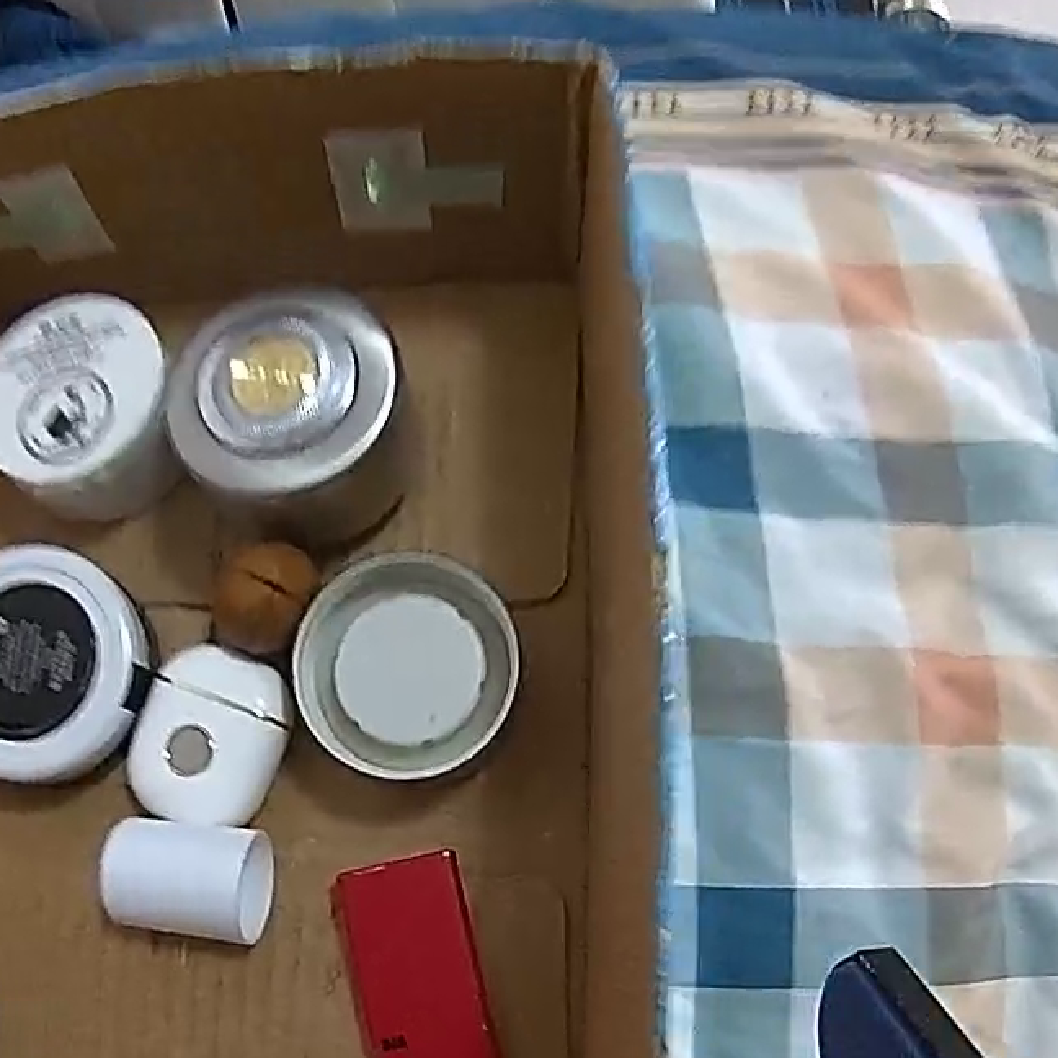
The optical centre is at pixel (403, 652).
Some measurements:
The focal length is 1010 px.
With the camera at the origin and axes x forward, y right, z up, what are the coordinates of the white cylinder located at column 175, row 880 in cm?
27.6, -6.3, -6.1

Where is the white lid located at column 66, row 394 located with respect to the camera? Answer as x, y, z in cm, with axes x forward, y right, z up.
30.8, -10.9, 8.9

